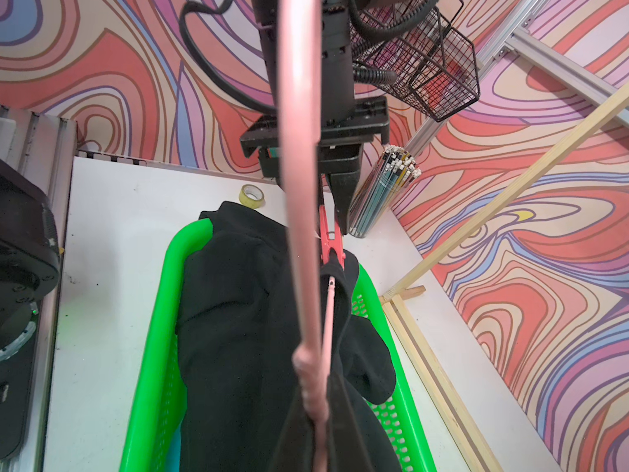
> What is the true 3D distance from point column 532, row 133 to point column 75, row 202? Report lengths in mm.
819
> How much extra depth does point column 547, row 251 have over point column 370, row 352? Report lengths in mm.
264
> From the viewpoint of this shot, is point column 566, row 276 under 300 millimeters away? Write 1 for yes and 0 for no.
0
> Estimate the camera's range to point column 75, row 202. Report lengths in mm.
360
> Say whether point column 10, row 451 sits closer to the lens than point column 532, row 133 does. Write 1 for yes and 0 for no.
1
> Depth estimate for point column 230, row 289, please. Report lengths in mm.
281
